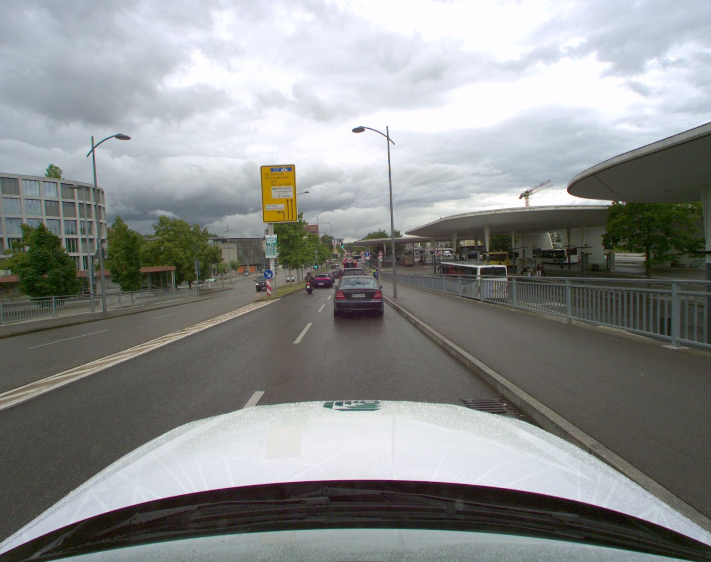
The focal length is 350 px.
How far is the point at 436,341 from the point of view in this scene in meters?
7.31

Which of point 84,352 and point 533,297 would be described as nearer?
point 84,352

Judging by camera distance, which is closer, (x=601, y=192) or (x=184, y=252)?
(x=601, y=192)

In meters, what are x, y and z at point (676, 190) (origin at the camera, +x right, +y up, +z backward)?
(14.51, 4.09, -15.99)

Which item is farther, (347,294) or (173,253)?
(173,253)

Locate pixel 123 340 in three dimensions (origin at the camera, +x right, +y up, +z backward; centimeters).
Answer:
(-604, -152, -890)

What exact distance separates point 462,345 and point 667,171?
12416 millimetres

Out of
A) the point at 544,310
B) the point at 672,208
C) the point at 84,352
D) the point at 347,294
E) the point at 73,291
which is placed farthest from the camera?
the point at 672,208

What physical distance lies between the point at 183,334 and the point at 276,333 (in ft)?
7.68

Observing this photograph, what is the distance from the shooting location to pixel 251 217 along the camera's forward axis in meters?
22.4

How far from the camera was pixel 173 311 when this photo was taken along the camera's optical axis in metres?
17.8

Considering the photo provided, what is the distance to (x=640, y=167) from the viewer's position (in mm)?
12798

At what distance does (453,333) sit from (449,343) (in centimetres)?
95

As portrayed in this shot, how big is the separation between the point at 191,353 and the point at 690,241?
3525 centimetres

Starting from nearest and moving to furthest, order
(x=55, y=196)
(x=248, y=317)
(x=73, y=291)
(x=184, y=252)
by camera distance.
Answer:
(x=248, y=317)
(x=73, y=291)
(x=184, y=252)
(x=55, y=196)

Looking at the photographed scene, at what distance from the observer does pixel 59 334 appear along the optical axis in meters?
11.2

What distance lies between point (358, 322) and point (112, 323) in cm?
1015

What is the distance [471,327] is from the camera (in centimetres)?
796

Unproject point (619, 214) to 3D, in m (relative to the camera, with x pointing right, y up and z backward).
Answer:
(21.86, 5.49, -29.18)

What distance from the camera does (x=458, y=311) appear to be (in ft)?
34.6

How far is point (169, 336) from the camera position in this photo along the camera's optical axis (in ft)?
28.5

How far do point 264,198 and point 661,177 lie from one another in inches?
782

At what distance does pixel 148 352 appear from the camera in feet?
22.3
